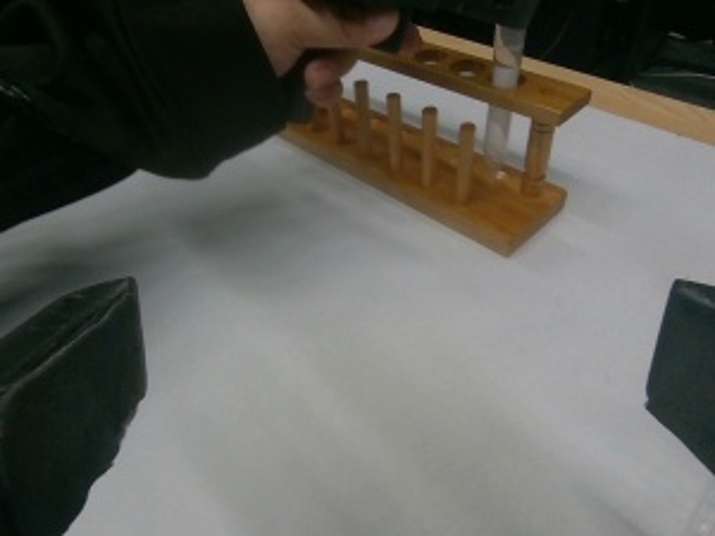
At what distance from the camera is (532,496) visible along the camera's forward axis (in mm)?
223

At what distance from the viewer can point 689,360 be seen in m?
0.08

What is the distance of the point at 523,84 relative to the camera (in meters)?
0.31

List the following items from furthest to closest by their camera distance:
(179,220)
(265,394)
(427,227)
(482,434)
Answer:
(179,220) → (427,227) → (265,394) → (482,434)

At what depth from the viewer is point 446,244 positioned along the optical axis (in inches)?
13.43

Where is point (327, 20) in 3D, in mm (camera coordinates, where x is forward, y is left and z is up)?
(256, 15, 123)

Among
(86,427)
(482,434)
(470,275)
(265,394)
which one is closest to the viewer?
(86,427)

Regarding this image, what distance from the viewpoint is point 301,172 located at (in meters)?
0.41

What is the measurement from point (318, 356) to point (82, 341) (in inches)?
8.55

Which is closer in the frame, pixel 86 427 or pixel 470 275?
pixel 86 427

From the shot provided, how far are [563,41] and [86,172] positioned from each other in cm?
153.3

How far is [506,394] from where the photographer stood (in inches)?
10.20

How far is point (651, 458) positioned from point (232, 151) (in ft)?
0.84

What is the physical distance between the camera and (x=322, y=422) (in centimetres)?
25.3

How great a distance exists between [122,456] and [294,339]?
103 millimetres

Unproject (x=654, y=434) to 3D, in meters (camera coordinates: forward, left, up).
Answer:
(0.239, -0.135, -0.076)

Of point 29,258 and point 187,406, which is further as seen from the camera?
point 29,258

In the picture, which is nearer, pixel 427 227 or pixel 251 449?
pixel 251 449

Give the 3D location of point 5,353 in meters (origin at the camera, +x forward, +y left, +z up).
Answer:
(0.064, 0.044, -0.011)

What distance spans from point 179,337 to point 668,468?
0.830ft

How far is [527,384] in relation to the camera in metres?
0.26

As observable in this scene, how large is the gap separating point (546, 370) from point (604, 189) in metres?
0.17

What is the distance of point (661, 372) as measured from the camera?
87 mm
